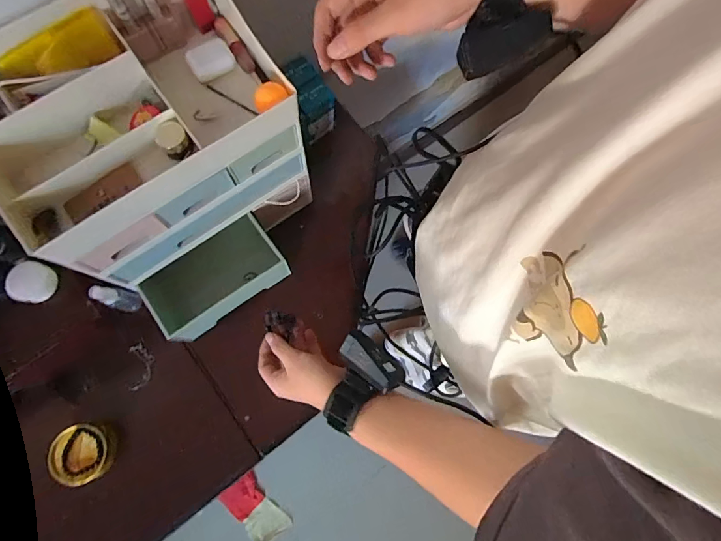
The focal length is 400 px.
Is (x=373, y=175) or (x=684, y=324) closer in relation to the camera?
(x=684, y=324)

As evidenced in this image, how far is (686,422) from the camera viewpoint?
0.542ft

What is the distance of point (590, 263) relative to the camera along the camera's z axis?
8.03 inches

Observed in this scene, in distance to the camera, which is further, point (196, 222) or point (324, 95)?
point (324, 95)

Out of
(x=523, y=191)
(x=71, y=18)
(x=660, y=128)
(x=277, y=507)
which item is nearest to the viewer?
(x=660, y=128)

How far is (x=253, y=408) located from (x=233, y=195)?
0.359m

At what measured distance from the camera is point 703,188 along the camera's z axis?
0.155m

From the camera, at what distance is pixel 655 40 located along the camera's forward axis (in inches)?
8.15

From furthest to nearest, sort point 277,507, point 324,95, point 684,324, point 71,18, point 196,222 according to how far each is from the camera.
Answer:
point 277,507
point 324,95
point 196,222
point 71,18
point 684,324

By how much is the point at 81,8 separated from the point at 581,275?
53.3 centimetres

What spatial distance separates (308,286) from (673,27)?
638mm

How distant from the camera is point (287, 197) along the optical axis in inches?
25.41

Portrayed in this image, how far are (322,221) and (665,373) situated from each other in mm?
632

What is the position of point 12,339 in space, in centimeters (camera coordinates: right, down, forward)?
(-50.7, 10.1, 58.6)

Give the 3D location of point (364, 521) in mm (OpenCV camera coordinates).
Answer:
(16, 933, 1498)

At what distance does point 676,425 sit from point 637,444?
0.019m

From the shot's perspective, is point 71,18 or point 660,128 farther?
point 71,18

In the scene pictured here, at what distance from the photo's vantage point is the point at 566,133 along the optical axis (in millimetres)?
261

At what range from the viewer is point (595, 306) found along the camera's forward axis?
0.669ft

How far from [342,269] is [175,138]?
0.406 meters

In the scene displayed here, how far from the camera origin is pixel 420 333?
62.2 cm

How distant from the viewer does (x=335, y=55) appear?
0.320m

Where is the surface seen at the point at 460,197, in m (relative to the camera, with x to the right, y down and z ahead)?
(0.097, -0.071, 0.388)
